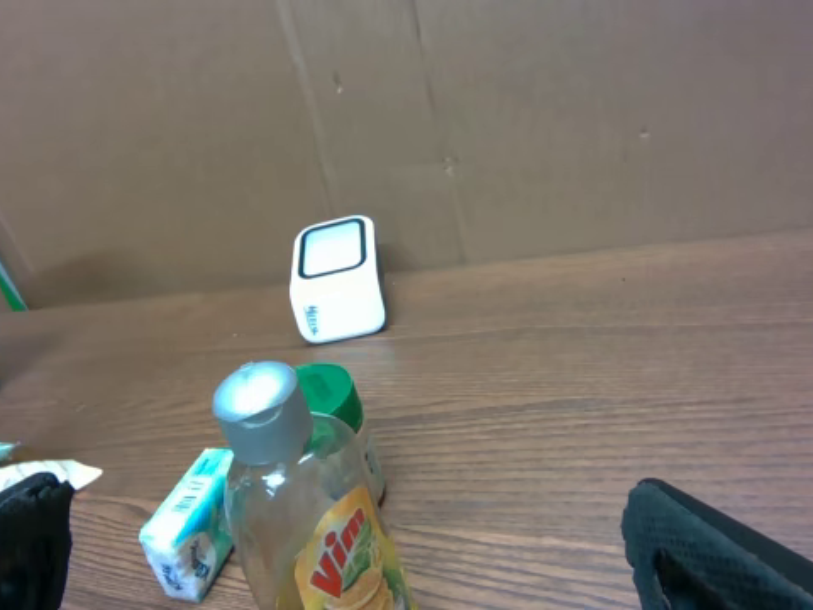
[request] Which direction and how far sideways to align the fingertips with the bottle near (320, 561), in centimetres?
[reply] 1.6 centimetres to the left
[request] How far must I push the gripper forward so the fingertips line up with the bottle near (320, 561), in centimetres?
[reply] 6.9 centimetres
